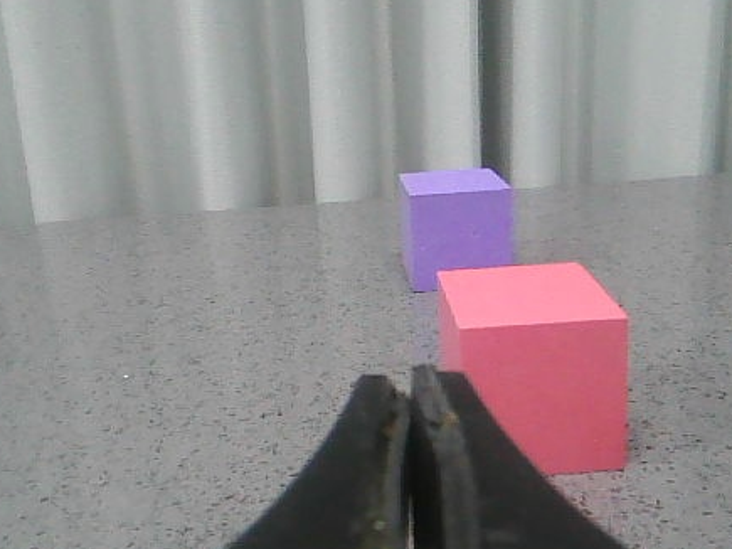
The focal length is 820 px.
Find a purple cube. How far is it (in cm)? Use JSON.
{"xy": [456, 224], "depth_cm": 48.3}
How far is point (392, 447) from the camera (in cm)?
9.9
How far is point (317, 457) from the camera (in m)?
0.10
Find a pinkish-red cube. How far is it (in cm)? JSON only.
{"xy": [534, 362], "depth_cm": 28.9}
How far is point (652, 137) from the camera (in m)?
0.75
